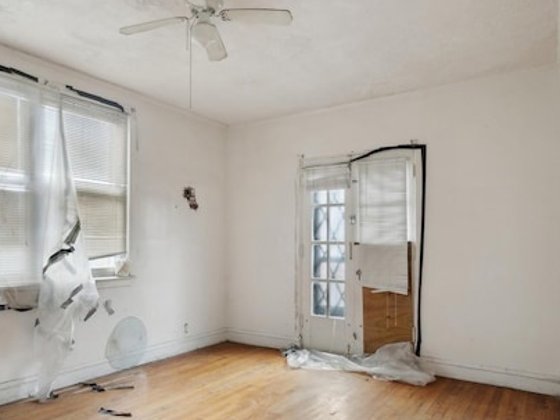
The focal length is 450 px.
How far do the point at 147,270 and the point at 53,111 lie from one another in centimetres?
184

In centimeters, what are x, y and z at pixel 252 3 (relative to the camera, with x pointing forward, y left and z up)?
(302, 19, 134)

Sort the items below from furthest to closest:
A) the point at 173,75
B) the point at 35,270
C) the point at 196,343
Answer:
1. the point at 196,343
2. the point at 173,75
3. the point at 35,270

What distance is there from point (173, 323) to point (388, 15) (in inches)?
144

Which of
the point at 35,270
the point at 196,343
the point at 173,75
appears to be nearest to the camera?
the point at 35,270

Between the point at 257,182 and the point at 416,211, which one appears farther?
the point at 257,182

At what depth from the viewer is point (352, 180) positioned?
5.07 m

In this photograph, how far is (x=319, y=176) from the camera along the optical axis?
5316mm

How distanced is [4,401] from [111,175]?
2165 millimetres

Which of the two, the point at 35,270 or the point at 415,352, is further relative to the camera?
the point at 415,352

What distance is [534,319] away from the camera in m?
4.13

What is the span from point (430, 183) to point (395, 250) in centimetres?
74

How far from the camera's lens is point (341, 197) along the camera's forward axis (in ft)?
17.0

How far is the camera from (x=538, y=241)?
4158 mm

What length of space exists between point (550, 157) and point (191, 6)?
3.25m

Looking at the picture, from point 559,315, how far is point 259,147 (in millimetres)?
3520

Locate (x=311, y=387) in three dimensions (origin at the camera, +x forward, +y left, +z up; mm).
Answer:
(4004, -270, -1590)

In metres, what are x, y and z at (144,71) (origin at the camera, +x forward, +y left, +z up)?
(4.05, 1.23, 1.25)

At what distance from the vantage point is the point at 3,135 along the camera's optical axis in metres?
3.37

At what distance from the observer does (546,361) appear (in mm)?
4044

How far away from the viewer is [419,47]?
3798mm

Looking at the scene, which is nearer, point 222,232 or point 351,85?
point 351,85

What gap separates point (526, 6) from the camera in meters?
3.22
